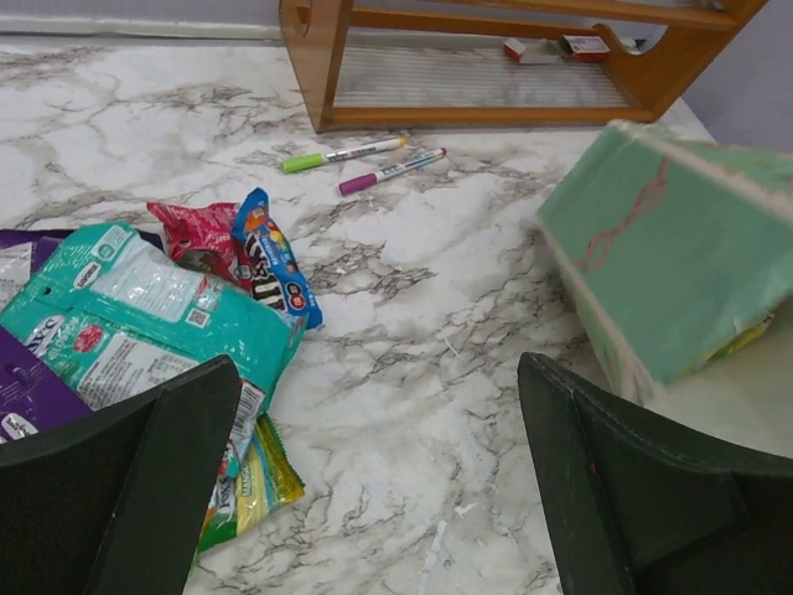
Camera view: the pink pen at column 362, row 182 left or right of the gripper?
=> Left.
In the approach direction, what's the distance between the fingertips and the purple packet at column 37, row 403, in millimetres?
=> 41 millimetres.
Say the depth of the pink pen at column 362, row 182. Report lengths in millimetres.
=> 481 millimetres.
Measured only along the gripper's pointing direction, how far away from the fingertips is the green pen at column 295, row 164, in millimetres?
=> 323 millimetres.
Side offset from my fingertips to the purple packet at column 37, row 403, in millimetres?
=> 181 millimetres to the left.
